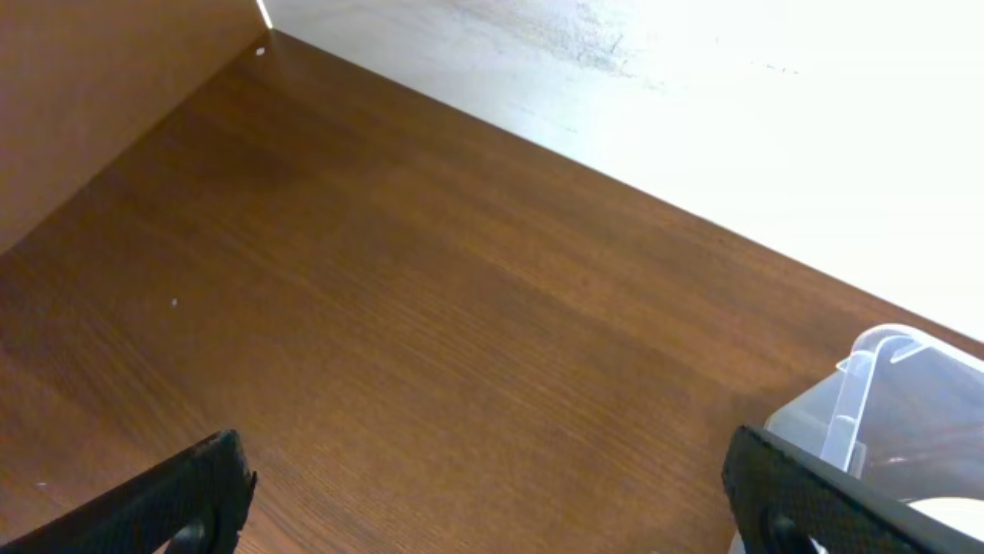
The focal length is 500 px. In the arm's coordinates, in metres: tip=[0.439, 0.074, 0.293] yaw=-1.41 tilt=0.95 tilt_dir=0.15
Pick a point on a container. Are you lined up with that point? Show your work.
Container: at (886, 420)
Spot straight below the gripper: (481, 521)
Gap right in the picture ≈ 0.291 m
Gap up in the picture ≈ 0.065 m
Picture right, in the arm's axes = (cos(yaw), sin(yaw)) = (cos(-1.41), sin(-1.41)) = (0.160, -0.987)
Picture up, in the arm's axes = (-sin(yaw), cos(yaw)) = (0.987, 0.160)
Move = gap right × picture right + gap up × picture up = 0.291 × (0.160, -0.987) + 0.065 × (0.987, 0.160) = (0.111, -0.277) m
New position = tip + move = (0.439, 0.074) + (0.111, -0.277) = (0.550, -0.203) m
Length of the move = √(0.111² + (-0.277)²) = 0.298 m
Lined up (within 0.02 m)? 0.298 ≥ 0.02, so no
